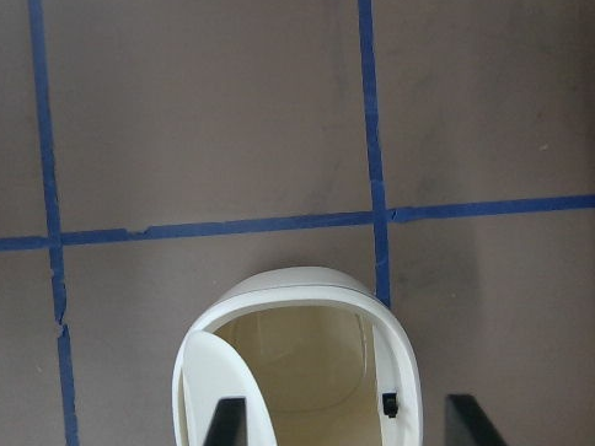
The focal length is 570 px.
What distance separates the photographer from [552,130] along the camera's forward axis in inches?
16.49

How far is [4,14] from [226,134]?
0.184 m

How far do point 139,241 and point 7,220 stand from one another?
99 mm

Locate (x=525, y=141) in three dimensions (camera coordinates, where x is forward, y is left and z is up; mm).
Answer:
(420, -170, 61)

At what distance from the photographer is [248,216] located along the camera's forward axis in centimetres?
42.8

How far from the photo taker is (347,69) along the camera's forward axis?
41.8 cm

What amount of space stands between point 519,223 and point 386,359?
0.616 feet

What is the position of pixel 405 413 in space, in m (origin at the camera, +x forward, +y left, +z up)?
(0.301, -0.057, -0.101)

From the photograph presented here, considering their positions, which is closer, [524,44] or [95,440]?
[524,44]

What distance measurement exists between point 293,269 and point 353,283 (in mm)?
44

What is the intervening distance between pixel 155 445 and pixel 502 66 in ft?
1.275

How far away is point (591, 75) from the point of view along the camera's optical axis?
415mm

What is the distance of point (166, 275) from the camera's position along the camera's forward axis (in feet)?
1.416

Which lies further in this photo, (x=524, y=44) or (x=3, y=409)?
(x=3, y=409)

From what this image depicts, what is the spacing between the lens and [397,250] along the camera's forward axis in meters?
0.428

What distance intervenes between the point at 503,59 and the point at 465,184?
0.316 ft

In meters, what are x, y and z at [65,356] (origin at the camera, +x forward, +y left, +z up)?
(0.437, 0.176, -0.102)

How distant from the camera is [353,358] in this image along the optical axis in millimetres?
425

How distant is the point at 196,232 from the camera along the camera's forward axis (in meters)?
0.429

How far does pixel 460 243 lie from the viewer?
426 millimetres
